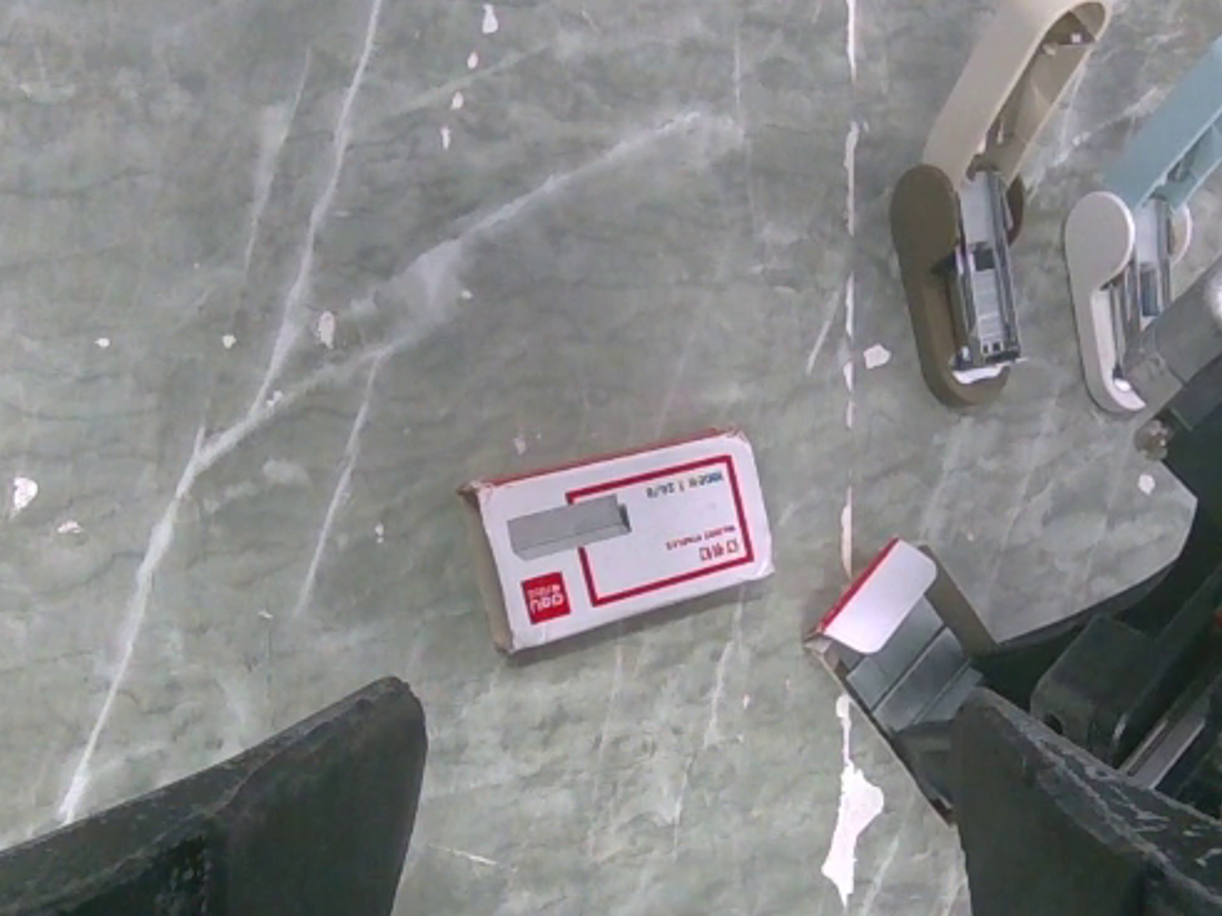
Can u tell how long the little red box @ <623, 531> is

7.0 cm

What width must the gripper clear to close on the little red box @ <623, 531>?

3.7 cm

Find the distance between the little red box @ <623, 531> and the stapler @ <959, 200>.

12.8 cm

